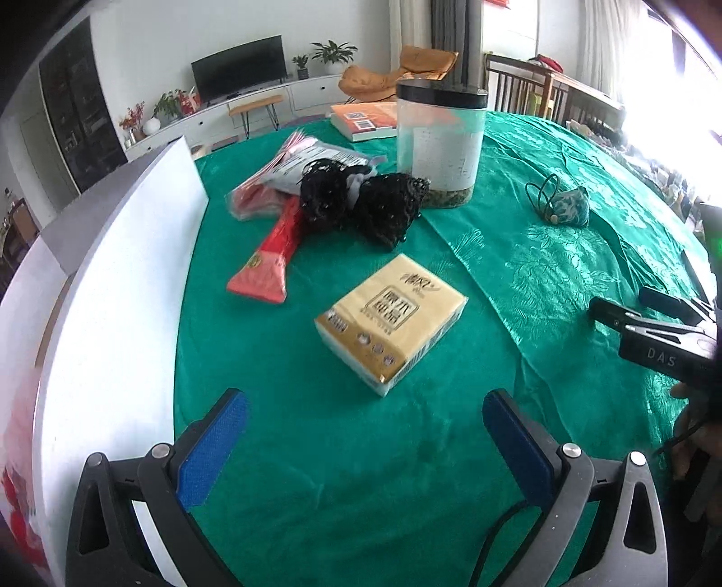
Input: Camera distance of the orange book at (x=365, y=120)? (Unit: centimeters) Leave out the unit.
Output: 39.1
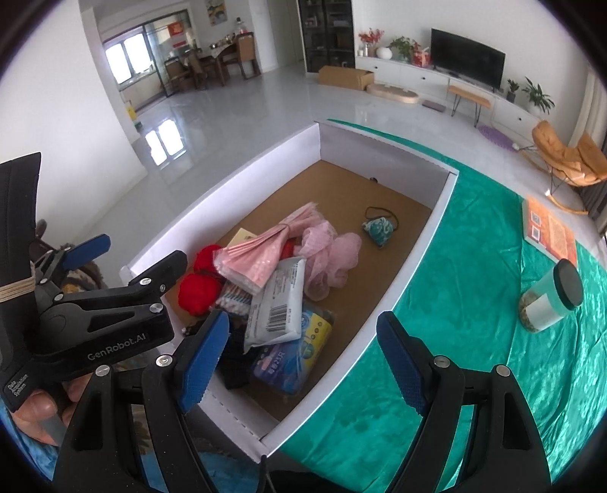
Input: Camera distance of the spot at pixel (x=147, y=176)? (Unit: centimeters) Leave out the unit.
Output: 170.8
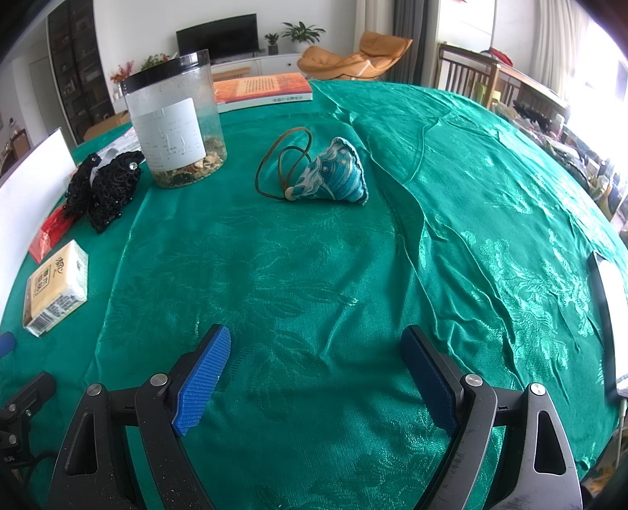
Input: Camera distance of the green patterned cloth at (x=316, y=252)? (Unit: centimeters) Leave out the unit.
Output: 16.1
